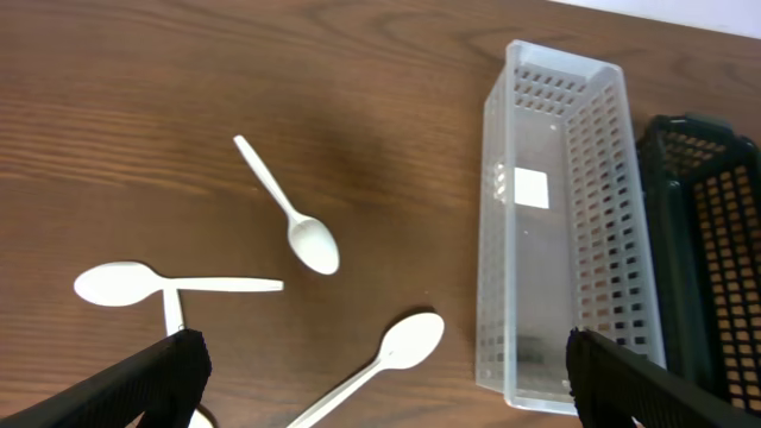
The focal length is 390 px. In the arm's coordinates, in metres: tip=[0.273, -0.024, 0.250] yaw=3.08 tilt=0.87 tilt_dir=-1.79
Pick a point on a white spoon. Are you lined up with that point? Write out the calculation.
White spoon: pixel (117, 283)
Where the gripper would land, going straight down: (323, 367)
Error right in the image: about -0.178 m
Error up in the image: about 0.062 m
Image right, in the arm's axes = (cos(yaw), sin(yaw)) = (cos(3.08), sin(3.08)) = (-0.998, 0.062)
Image up, in the arm's axes = (-sin(yaw), cos(yaw)) = (-0.062, -0.998)
Move = error right * image right + error up * image up = -0.178 * (-0.998, 0.062) + 0.062 * (-0.062, -0.998) = (0.174, -0.073) m
Target = tip + move = (0.273, -0.024) + (0.174, -0.073) = (0.447, -0.097) m
Distance to move = sqrt(0.174^2 + (-0.073)^2) = 0.189 m
Lined up (within 0.02 m)? 0.189 >= 0.02, so no
